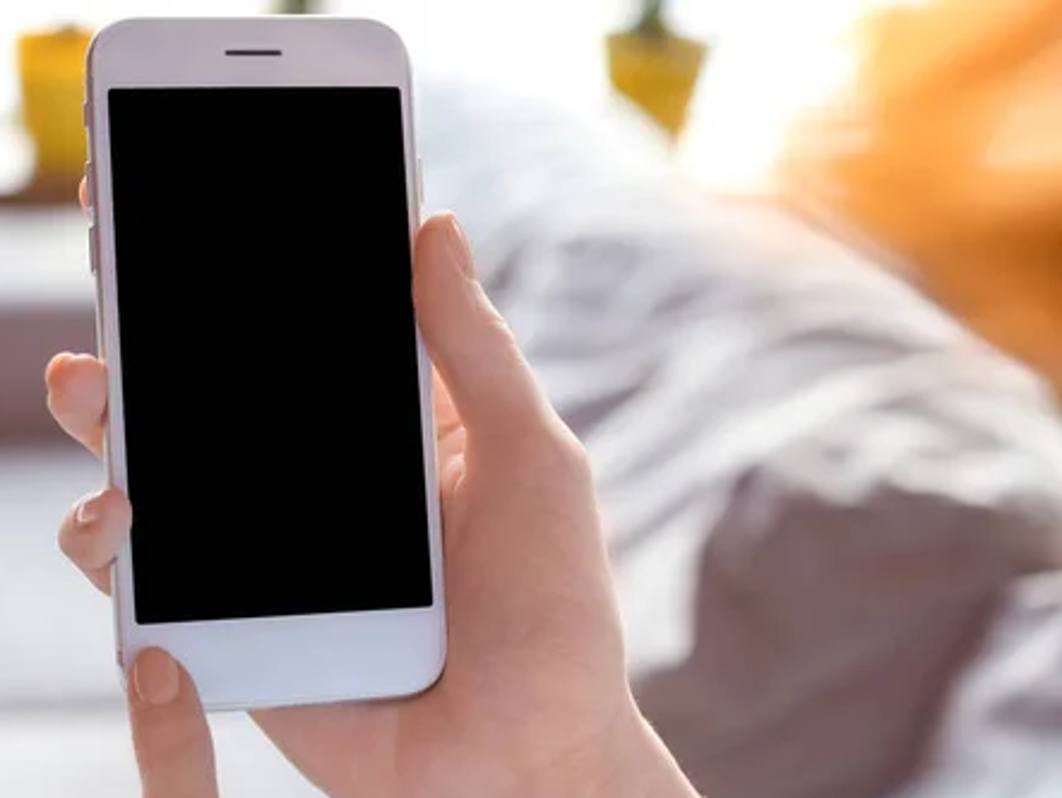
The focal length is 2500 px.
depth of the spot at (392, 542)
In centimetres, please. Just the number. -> 51.0
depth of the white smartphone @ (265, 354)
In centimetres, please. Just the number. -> 50.6
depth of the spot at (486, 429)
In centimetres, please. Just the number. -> 49.6
